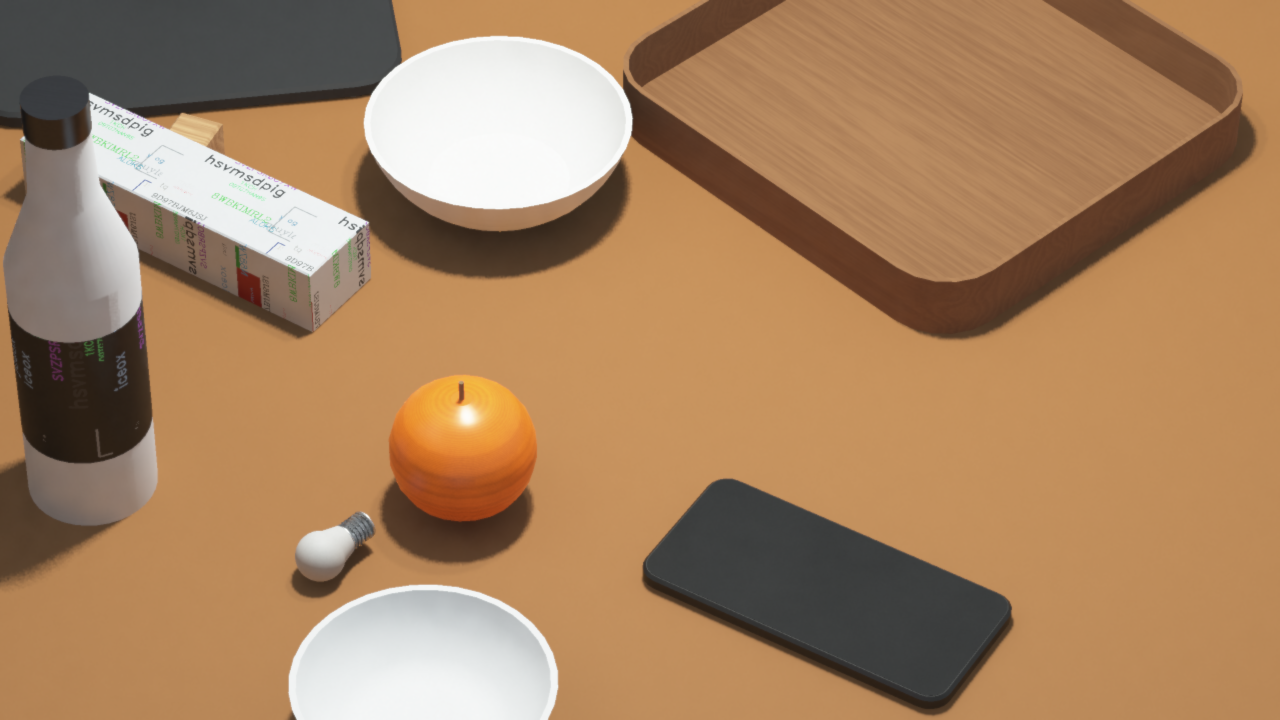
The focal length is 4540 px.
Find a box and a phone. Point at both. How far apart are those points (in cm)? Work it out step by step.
Box: at (227, 219), depth ≈ 219.3 cm
Phone: at (828, 592), depth ≈ 205.4 cm
Difference across the image ≈ 33.3 cm
Depth difference = 219.3 - 205.4 = 13.9 cm
Total distance = sqrt(difference across the image^2 + depth difference^2) = sqrt(33.3^2 + 13.9^2) = 36.1 cm
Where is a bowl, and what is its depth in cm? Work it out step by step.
Location: (498, 131)
Edge pixels: (365, 133), (630, 133)
Apparent size = 630 - 365 = 265 px
True size ≈ 13.1 cm
Distance = focal length * true size / apparent size = 4540 * 13.1 / 265 = 224.4 cm
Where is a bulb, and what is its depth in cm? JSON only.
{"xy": [332, 547], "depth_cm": 205.5}
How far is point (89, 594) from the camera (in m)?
2.060
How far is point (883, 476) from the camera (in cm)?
212.1
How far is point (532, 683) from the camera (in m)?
1.996
